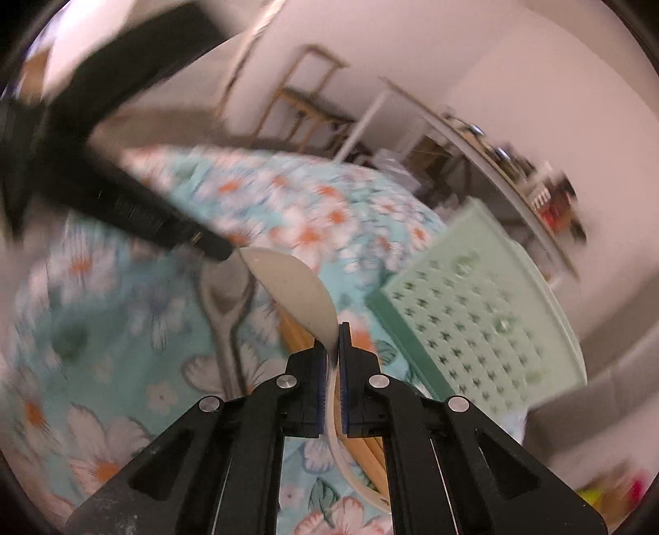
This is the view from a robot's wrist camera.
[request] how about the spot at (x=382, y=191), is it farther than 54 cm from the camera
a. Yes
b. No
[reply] b. No
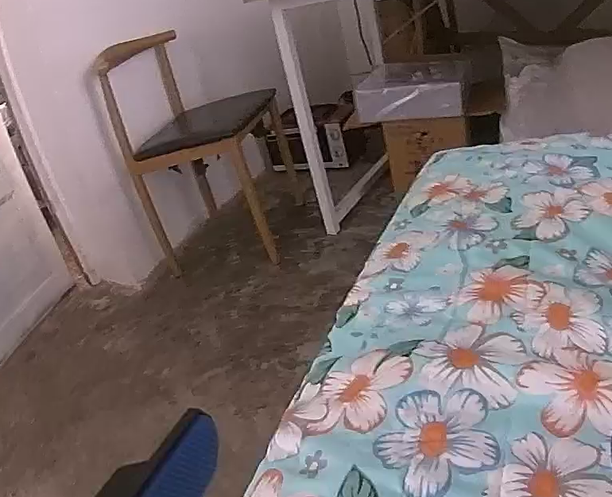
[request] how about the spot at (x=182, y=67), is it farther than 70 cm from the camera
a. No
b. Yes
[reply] b. Yes
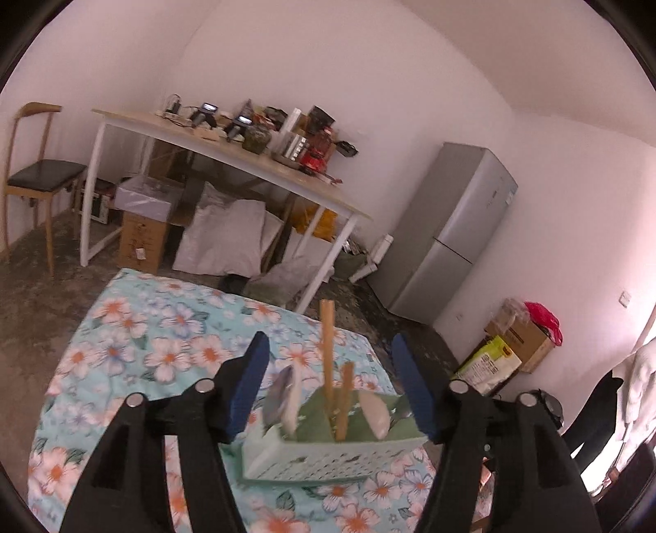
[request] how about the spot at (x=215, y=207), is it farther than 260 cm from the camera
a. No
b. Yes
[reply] a. No
